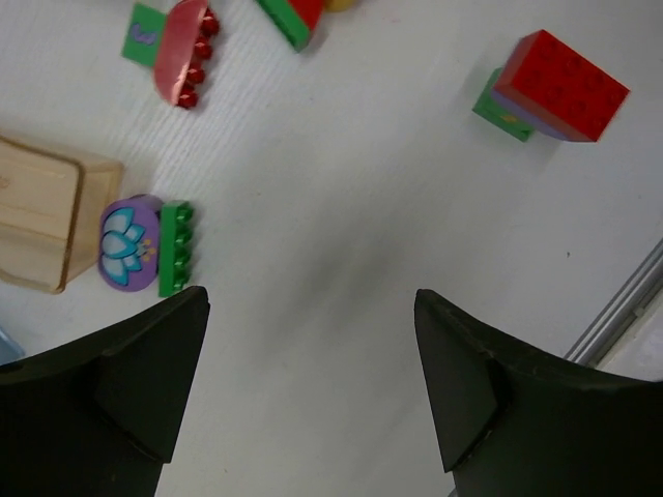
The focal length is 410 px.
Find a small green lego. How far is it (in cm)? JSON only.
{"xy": [141, 41], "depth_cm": 23.8}
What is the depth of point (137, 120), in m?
0.278
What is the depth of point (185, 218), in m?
0.274
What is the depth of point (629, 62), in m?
0.294
